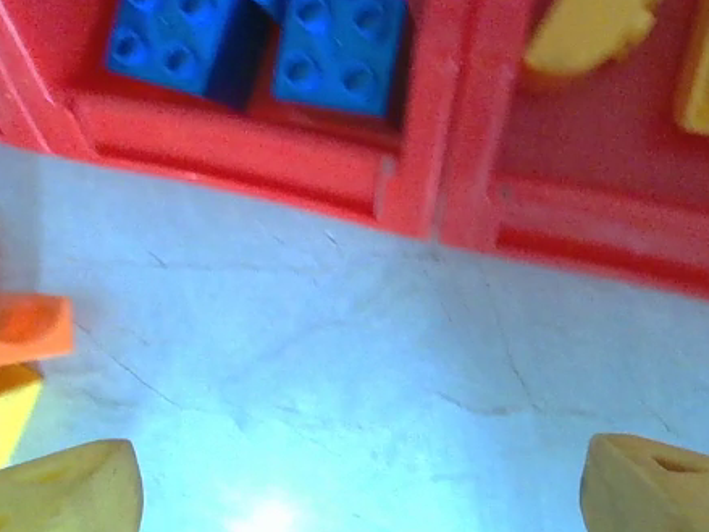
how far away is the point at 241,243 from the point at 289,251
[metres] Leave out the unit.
0.018
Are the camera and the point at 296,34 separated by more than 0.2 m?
no
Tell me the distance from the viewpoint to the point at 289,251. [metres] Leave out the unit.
0.217
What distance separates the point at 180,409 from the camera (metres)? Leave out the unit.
0.229
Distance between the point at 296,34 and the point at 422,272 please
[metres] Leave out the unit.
0.085
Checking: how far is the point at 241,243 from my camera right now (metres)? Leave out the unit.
0.220
